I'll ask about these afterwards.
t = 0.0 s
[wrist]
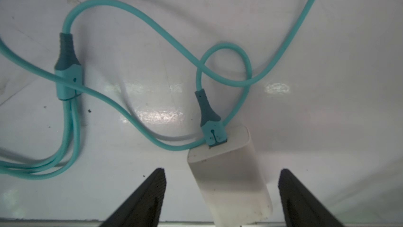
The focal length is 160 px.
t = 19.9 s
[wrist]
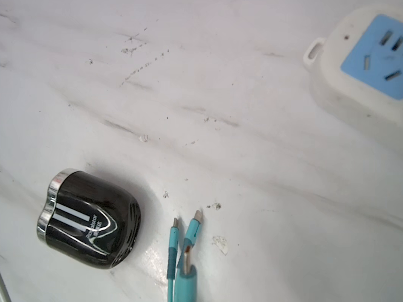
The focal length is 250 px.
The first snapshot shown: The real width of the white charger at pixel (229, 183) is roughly 1.7 in.
